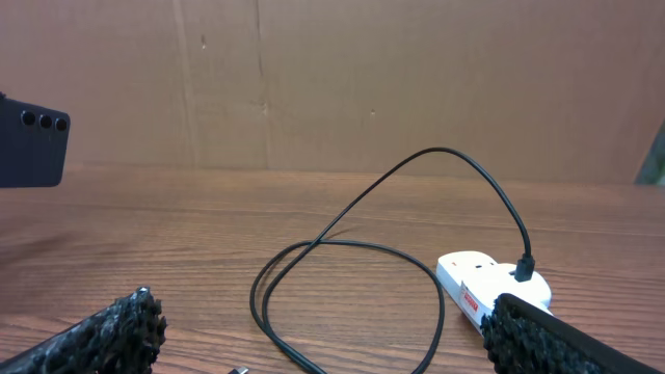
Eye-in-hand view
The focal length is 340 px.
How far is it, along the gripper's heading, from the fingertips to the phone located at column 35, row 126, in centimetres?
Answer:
About 25.6 cm.
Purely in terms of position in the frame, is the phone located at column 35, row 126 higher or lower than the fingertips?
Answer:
Higher.
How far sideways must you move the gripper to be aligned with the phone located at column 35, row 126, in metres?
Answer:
Left: 0.298 m.
